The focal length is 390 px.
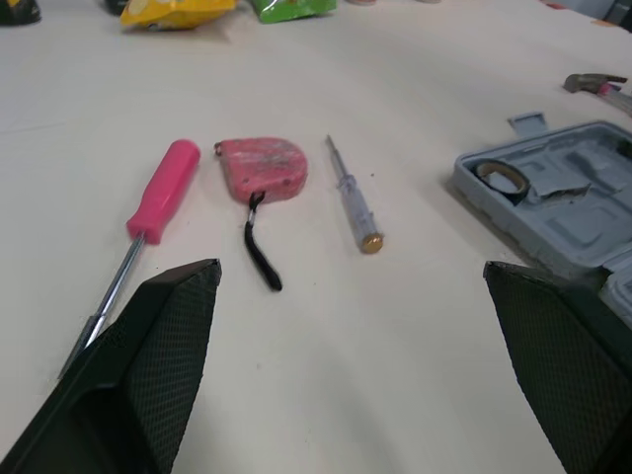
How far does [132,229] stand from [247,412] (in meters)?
0.119

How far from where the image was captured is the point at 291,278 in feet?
0.694

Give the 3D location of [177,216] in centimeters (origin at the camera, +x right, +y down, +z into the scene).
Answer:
(-8.8, -1.3, 23.5)

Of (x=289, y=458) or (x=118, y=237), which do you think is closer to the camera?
(x=289, y=458)

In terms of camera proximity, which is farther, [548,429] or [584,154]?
[584,154]

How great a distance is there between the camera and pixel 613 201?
28.8 cm

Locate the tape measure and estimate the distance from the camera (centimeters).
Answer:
[262, 169], 25.8 centimeters

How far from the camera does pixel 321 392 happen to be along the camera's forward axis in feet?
0.557

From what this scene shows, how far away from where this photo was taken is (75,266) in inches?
7.83

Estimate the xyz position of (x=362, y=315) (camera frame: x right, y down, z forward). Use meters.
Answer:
(0.021, 0.039, 0.199)

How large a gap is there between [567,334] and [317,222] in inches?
7.32

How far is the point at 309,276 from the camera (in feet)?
0.703

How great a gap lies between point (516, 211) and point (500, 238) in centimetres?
2.0

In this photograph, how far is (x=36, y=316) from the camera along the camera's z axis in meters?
0.177

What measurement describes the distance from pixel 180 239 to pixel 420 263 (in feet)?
0.460

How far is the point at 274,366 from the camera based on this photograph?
0.175 m

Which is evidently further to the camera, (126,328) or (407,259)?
(407,259)

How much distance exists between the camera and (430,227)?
9.95 inches
